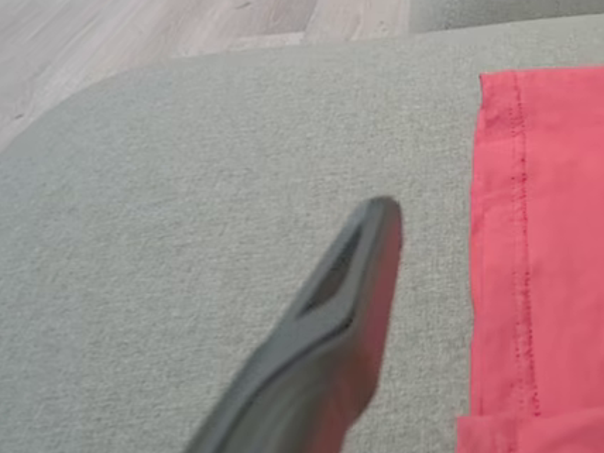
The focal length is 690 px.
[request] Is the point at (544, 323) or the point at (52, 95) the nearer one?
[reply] The point at (544, 323)
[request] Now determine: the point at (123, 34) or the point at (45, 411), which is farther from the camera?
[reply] The point at (123, 34)
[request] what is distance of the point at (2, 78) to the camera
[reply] ~1415 millimeters
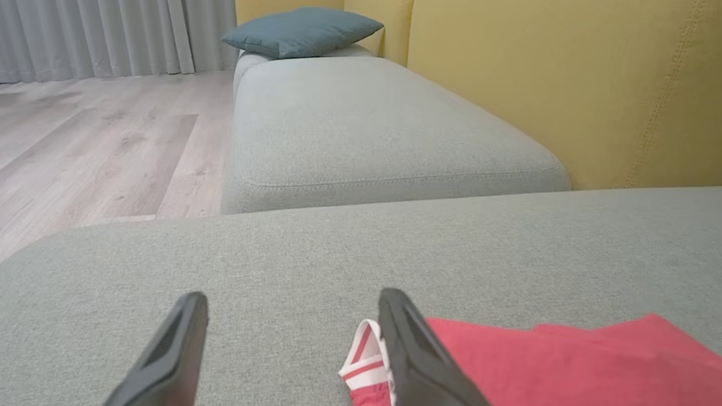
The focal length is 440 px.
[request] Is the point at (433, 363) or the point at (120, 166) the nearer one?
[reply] The point at (433, 363)
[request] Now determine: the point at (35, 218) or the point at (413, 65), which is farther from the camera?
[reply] The point at (413, 65)
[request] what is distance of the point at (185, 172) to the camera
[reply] ~1571 millimeters
